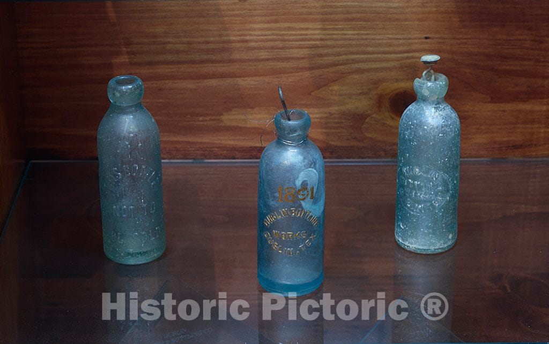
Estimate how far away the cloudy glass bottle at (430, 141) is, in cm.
117.6
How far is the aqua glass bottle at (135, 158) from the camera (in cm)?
115.5
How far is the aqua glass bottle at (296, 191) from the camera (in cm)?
108.9
